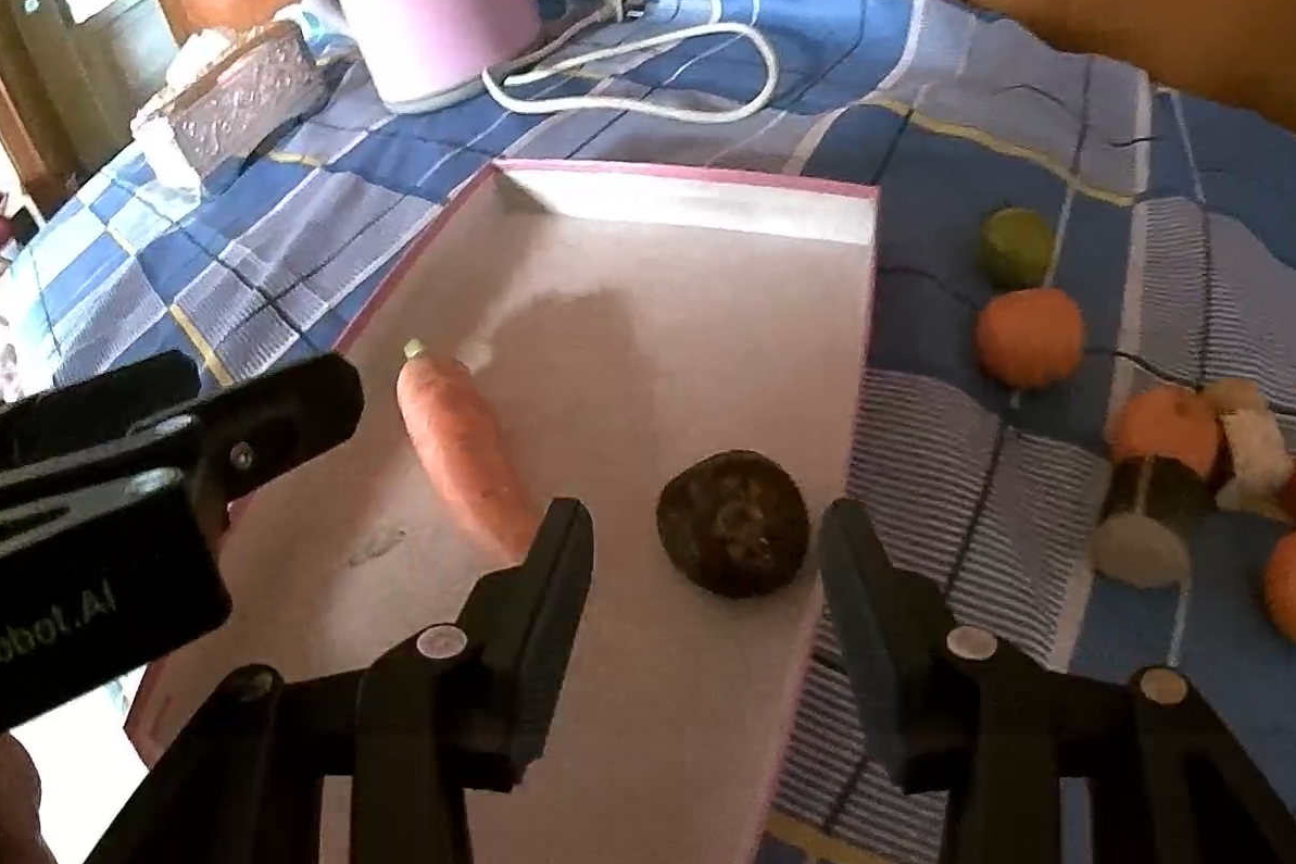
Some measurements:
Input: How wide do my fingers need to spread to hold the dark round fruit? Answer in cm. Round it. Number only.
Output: 4
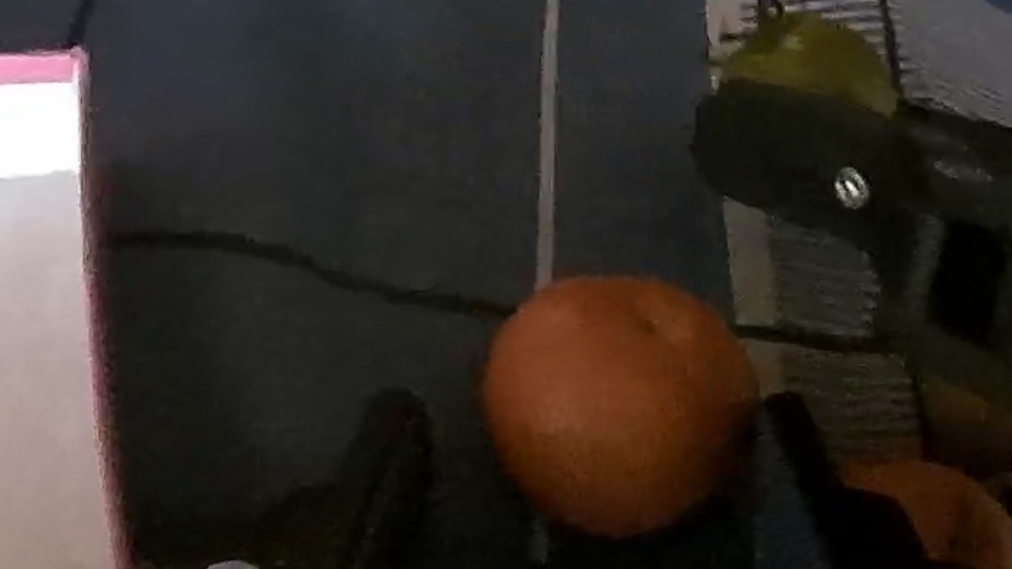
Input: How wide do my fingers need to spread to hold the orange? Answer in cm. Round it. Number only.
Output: 4
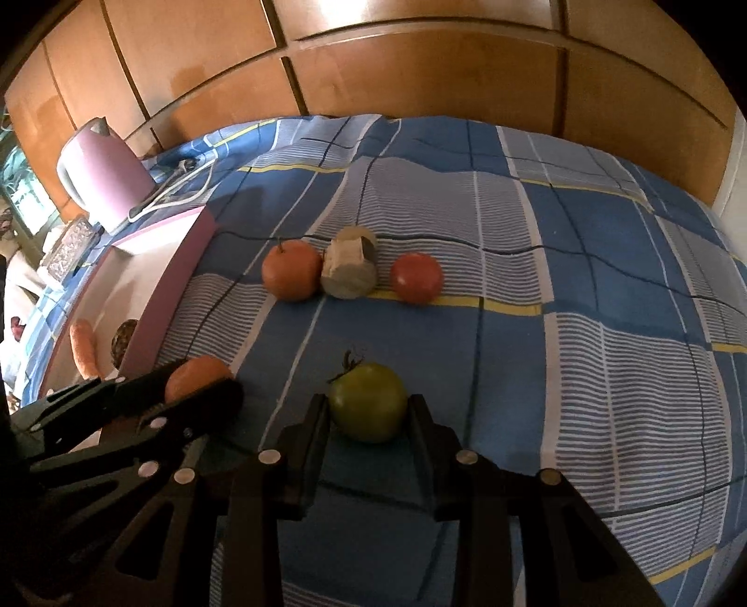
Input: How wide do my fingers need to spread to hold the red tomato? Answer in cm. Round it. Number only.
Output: 3
